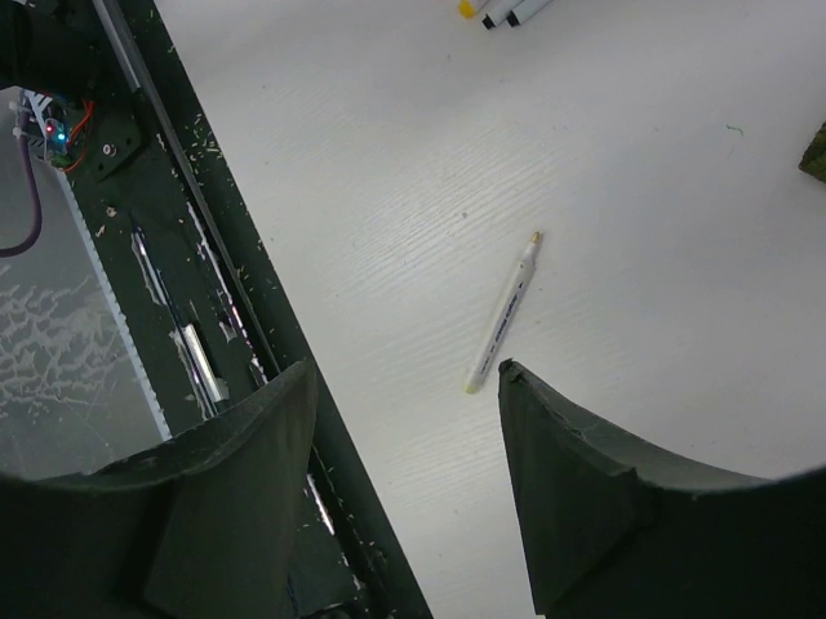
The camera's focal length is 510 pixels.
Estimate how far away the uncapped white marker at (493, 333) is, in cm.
32.6
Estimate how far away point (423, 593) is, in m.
0.355
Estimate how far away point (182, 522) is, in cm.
6.3
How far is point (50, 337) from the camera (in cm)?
48.7
